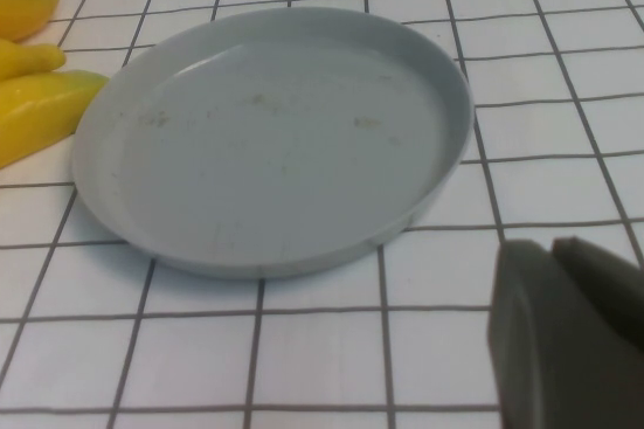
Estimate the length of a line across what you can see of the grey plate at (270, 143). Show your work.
Actual size ≈ 18.3 cm
Edges: (73, 174), (472, 112)
Size in the image = √((472 − 73)² + (174 − 112)²) = 404 px
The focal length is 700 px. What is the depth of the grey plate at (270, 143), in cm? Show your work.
Distance = focal length × actual size ÷ size in the image = 700 × 18.3 ÷ 404 = 31.7 cm
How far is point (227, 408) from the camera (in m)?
0.24
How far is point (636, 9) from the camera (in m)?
0.39
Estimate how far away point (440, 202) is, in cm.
30.1
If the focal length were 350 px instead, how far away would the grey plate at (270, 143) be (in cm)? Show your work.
Distance = focal length × actual size ÷ size in the image = 350 × 18.3 ÷ 404 = 15.9 cm
